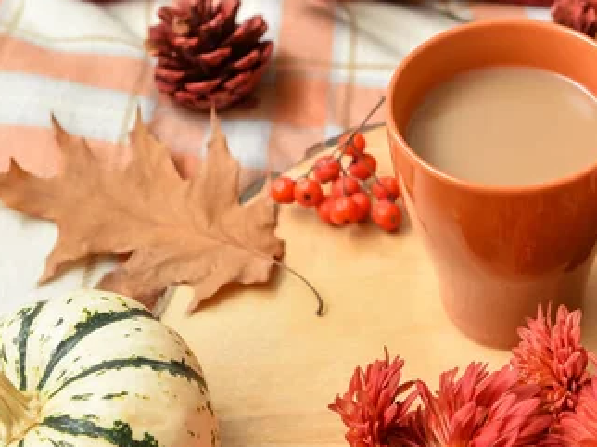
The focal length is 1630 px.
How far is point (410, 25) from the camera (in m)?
0.78
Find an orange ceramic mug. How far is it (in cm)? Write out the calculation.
Pixel: (538, 217)
Endpoints: (501, 344), (549, 25)
Span in pixels = √((549 - 501)² + (344 - 25)²) = 323 px
Physical span ≈ 10.4 cm
Distance = focal length × physical span / span in pixels = 1630 × 10.4 / 323 = 52.5 cm
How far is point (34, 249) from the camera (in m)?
0.65
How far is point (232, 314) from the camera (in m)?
0.57
